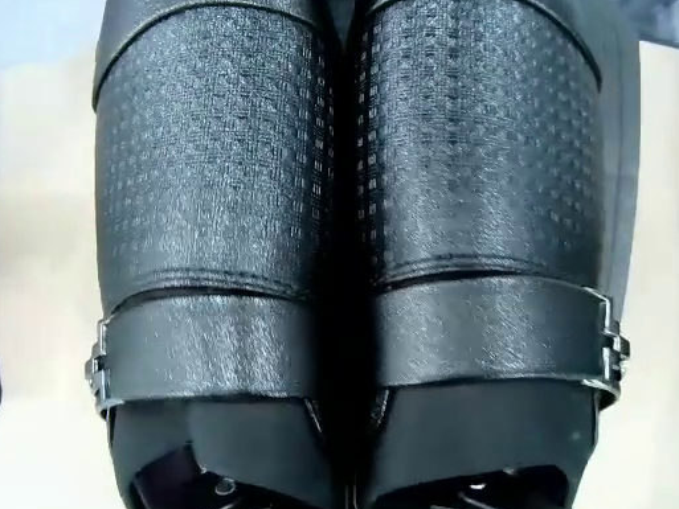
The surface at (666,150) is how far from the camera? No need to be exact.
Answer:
That's 26 cm.
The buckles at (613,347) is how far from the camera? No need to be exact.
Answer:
That's 10 cm.
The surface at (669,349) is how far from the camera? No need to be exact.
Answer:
That's 26 cm.
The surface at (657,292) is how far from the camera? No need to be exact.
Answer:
That's 26 cm.
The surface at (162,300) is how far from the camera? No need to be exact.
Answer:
That's 9 cm.
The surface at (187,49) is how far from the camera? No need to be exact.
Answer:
That's 10 cm.
